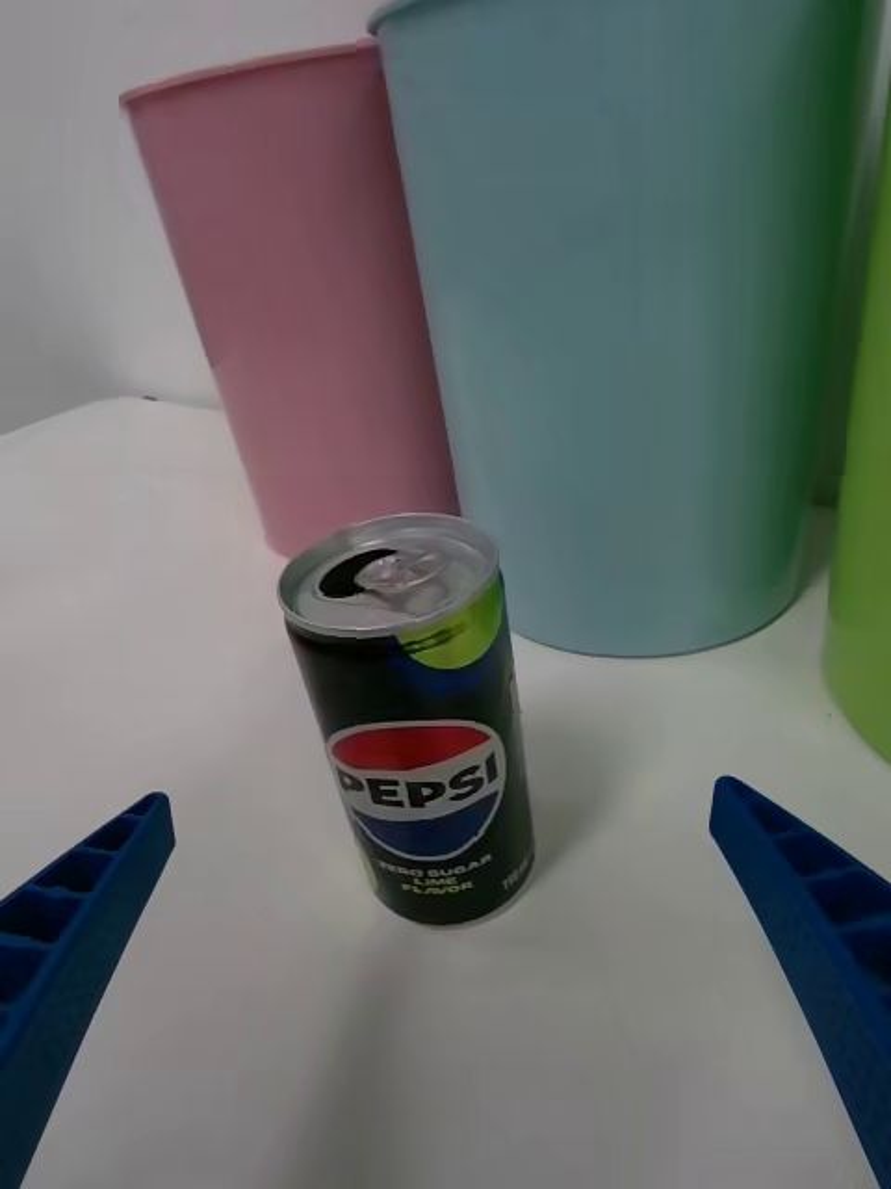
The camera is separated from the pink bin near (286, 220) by 0.29 m.
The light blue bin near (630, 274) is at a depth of 0.21 m.
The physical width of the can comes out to 0.05 m.
